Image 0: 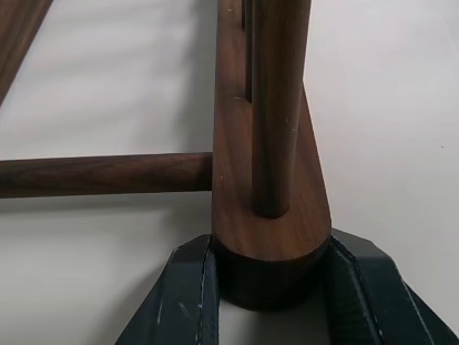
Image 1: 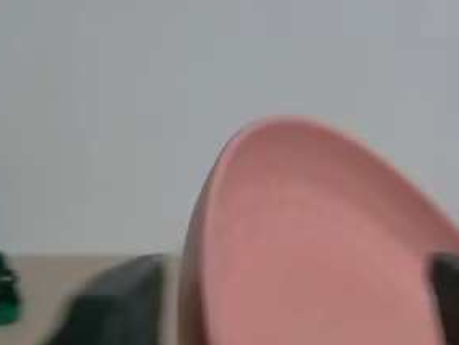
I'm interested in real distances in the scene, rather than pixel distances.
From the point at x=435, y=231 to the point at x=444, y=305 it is 0.16 meters.
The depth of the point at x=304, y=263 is 0.21 meters.
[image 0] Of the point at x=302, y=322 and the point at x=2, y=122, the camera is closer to the point at x=302, y=322.
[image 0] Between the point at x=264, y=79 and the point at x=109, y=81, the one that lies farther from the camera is the point at x=109, y=81.
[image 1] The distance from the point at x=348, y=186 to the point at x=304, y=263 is 0.04 meters.
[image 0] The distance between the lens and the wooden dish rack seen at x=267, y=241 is 0.08 meters.
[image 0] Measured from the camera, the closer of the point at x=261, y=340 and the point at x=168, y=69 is the point at x=261, y=340.
